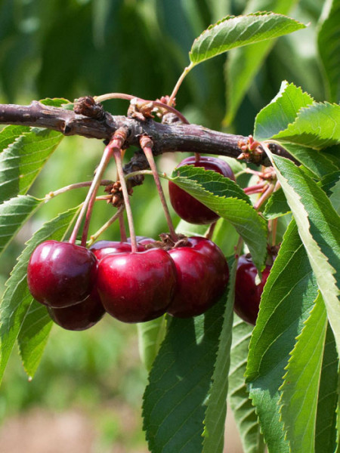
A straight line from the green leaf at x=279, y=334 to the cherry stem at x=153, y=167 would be 69 mm long.
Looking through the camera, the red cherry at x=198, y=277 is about 302 mm away.
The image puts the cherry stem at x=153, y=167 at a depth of 299 mm.
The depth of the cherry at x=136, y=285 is 288 mm.
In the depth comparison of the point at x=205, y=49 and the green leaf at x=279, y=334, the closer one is the green leaf at x=279, y=334.
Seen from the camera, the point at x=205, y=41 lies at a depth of 329 mm.
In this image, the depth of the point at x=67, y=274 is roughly 287 mm.
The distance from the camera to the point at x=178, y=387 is 321 mm.
